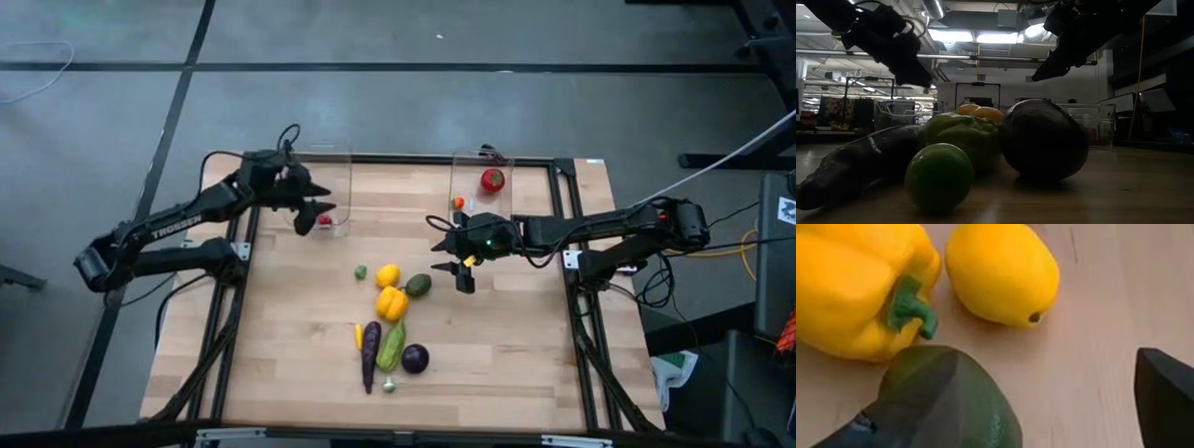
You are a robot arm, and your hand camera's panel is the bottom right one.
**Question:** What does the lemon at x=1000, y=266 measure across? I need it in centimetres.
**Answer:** 6.4 centimetres

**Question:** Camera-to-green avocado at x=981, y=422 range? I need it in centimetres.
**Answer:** 19.7 centimetres

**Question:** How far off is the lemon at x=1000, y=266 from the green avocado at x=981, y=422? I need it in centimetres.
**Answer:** 7.8 centimetres

